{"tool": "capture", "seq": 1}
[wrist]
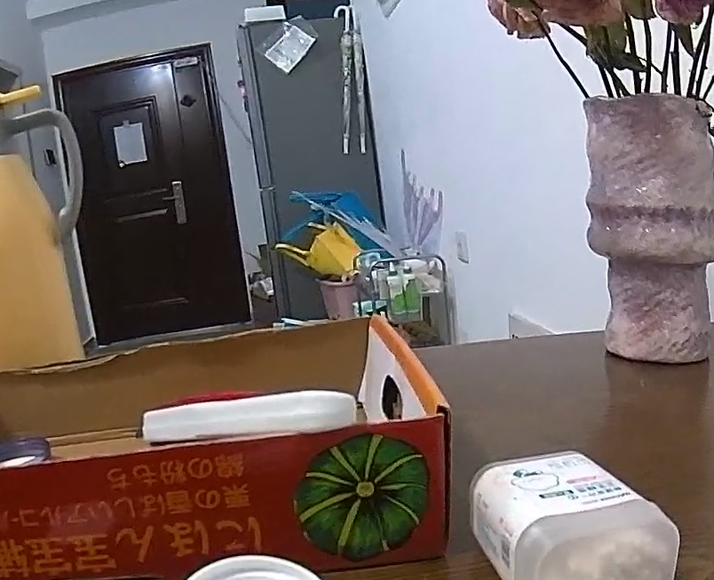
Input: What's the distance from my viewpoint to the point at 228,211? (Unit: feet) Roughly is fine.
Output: 16ft
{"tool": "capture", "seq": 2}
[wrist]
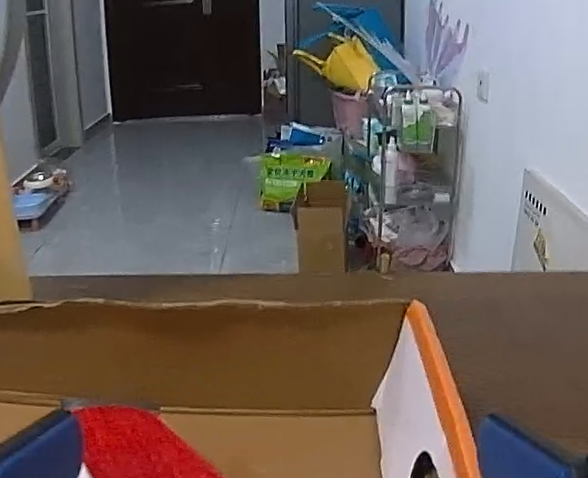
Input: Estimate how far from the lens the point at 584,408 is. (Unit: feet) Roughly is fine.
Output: 1ft
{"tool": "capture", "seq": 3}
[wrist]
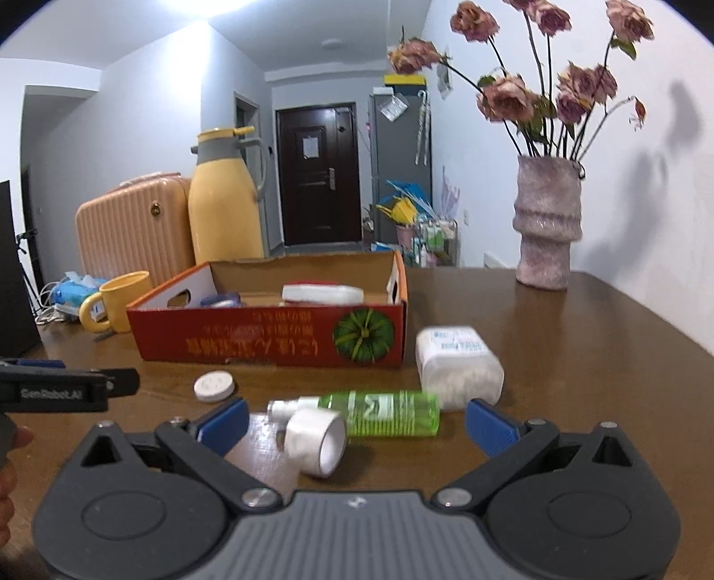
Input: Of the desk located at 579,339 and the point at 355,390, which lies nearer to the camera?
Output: The point at 355,390
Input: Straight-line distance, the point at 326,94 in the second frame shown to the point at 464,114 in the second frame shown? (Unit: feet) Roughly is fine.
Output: 4ft
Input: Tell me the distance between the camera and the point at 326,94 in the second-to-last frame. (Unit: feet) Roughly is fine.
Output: 9ft
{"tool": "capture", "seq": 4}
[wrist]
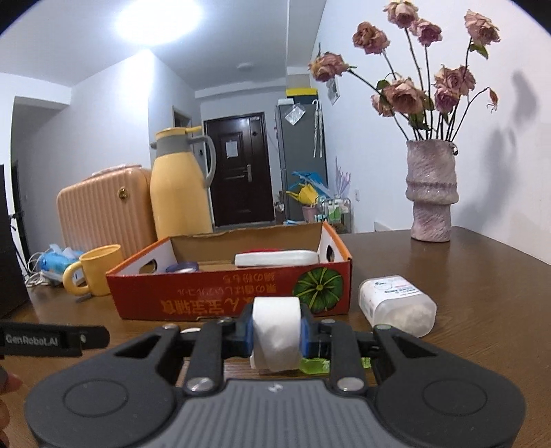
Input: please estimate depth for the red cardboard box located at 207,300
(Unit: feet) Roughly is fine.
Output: 1ft
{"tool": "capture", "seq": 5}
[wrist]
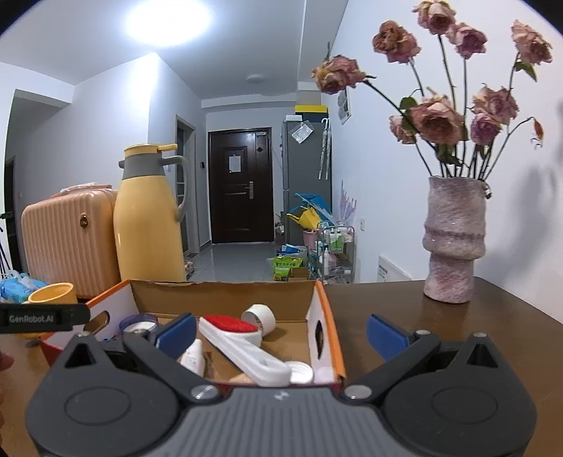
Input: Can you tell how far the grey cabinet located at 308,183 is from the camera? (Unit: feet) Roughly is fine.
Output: 10ft
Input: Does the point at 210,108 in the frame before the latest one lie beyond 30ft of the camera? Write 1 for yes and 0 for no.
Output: 0
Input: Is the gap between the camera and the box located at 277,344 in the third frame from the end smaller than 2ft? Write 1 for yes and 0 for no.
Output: 1
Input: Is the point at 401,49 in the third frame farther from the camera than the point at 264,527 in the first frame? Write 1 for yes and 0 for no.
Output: 1
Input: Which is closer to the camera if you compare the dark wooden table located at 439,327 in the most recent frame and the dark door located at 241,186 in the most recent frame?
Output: The dark wooden table
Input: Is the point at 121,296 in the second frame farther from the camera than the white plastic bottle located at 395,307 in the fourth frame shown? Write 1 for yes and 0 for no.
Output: 1
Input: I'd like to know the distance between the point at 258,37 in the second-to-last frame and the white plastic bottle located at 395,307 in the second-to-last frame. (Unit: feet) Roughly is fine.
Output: 11ft
